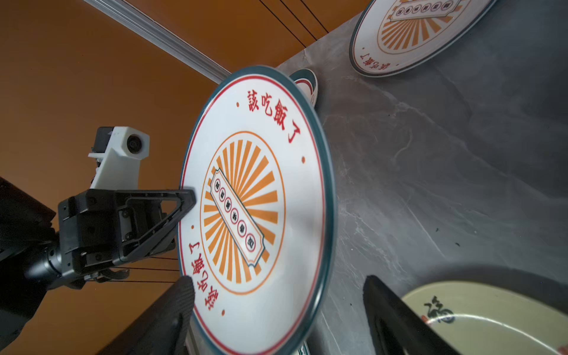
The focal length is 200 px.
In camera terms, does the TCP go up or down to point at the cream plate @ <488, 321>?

Down.

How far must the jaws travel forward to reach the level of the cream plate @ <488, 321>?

0.02 m.

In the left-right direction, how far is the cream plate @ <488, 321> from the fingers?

Right by 0.16 m.

